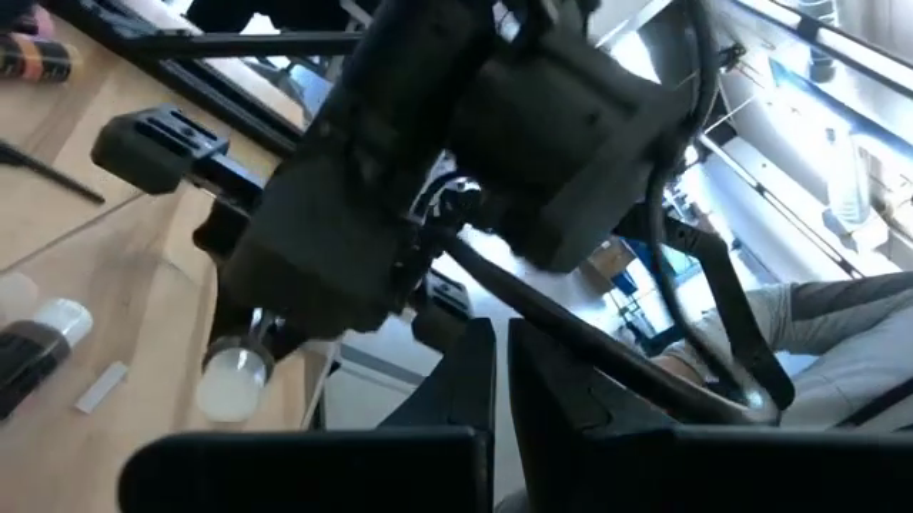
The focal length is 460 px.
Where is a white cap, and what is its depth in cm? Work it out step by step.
Location: (64, 315)
Endpoints: (57, 330), (77, 302)
Apparent size = √((77 − 57)² + (330 − 302)²) = 34 px
Physical size ≈ 1.9 cm
Depth = focal length × physical size / apparent size = 460 × 1.9 / 34 = 25.7 cm
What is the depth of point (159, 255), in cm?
37.8
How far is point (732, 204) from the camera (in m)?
4.731
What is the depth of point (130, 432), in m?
0.284
